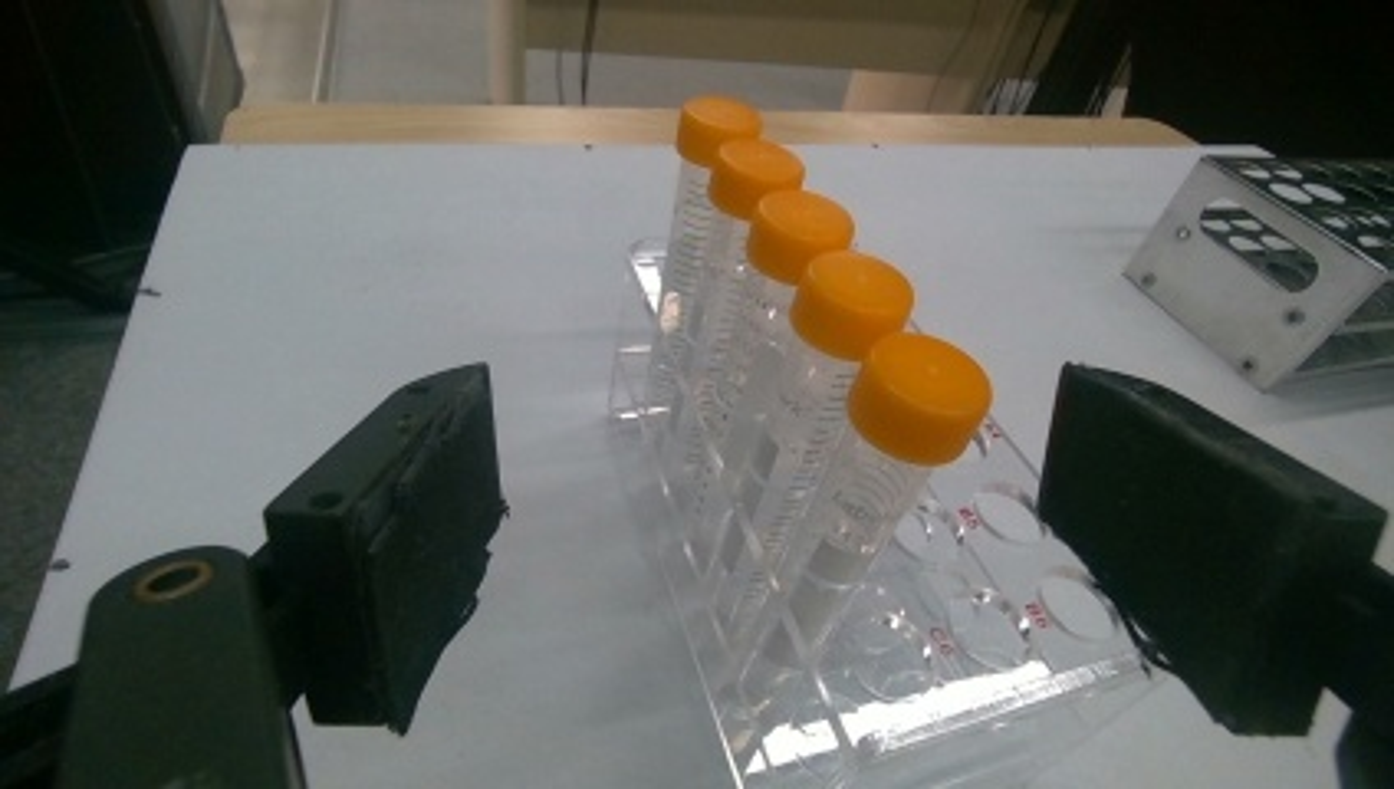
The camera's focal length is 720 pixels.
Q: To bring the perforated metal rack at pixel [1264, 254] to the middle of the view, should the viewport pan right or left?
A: Right.
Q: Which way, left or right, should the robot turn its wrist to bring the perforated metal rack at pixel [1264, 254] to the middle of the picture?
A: Right.
